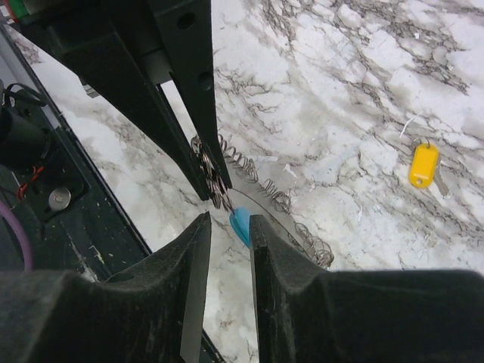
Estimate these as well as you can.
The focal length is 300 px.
Which direction, right or left in the image, do you nudge the marble to move it farther from the small yellow key at 426,156?
a: left
b: right
Answer:
a
Would turning the camera left swing it away from or toward the marble?
a: toward
b: away from
Answer:
b
